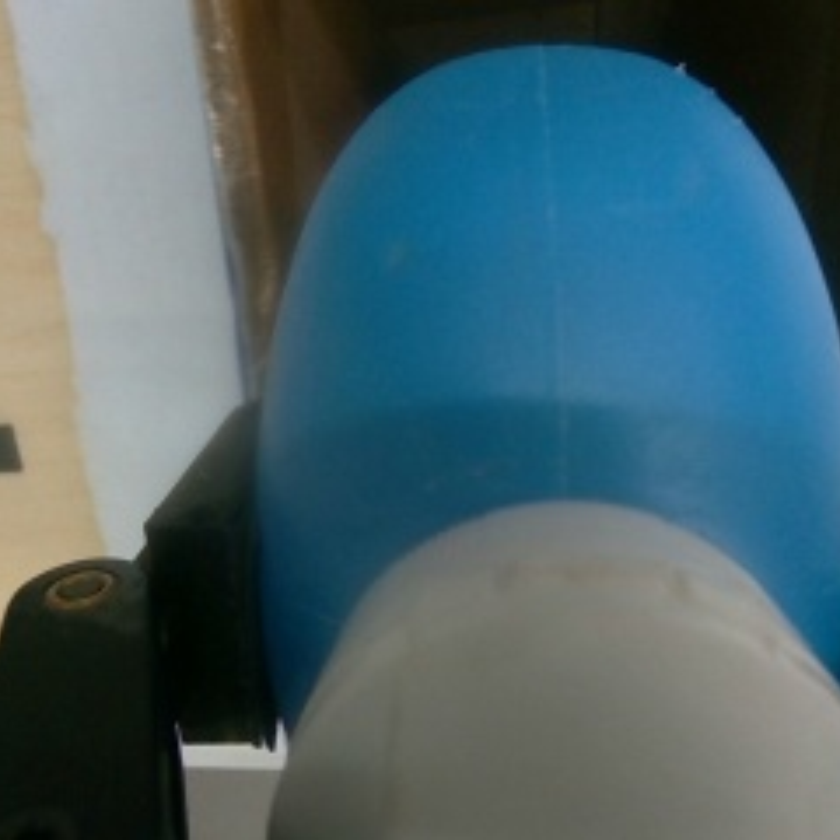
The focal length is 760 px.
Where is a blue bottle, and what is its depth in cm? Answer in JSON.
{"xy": [554, 337], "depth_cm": 7.1}
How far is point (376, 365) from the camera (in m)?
0.074
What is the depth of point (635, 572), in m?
0.059
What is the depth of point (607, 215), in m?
0.074
